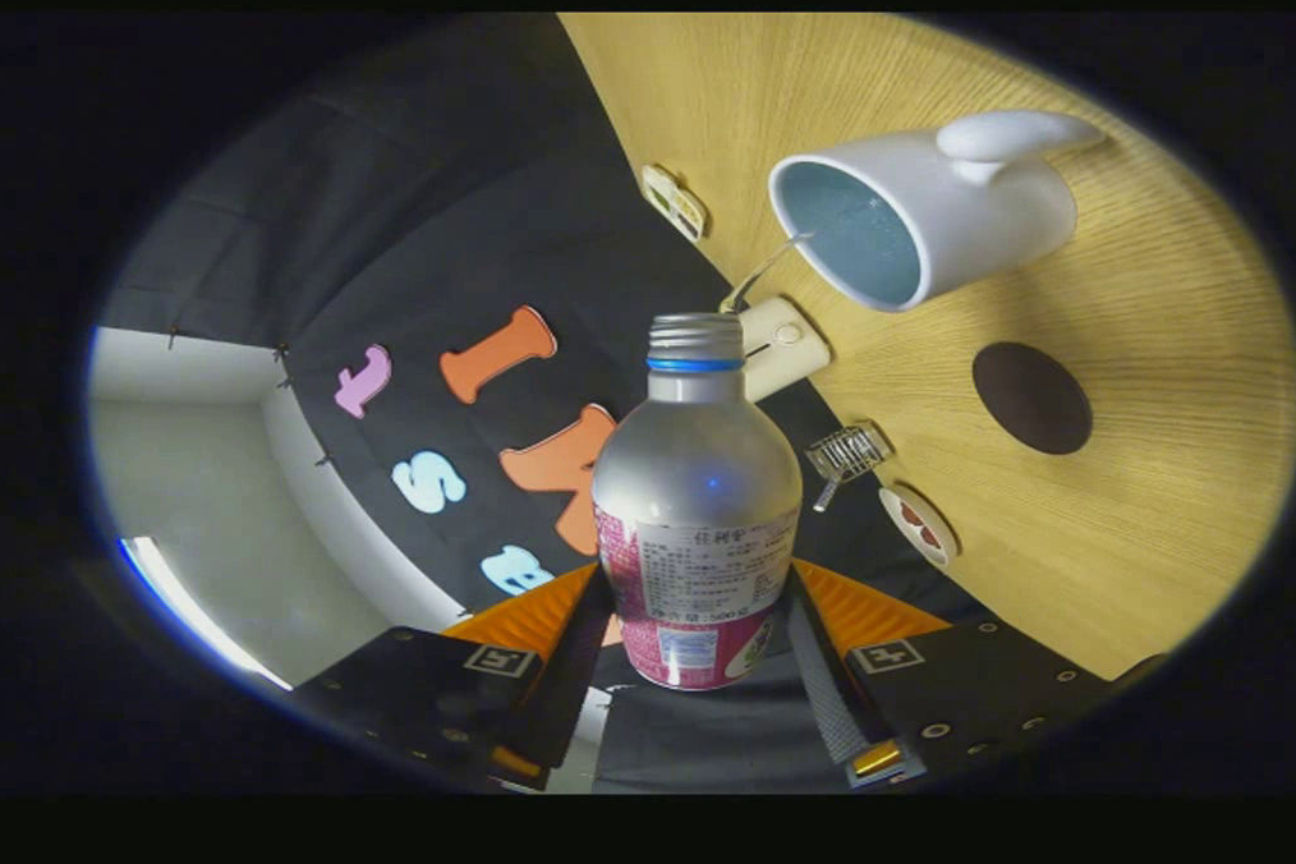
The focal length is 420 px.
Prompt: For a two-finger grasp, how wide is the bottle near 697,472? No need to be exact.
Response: Roughly 6 centimeters.

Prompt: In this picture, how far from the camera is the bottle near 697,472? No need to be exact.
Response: About 10 centimeters from the camera.

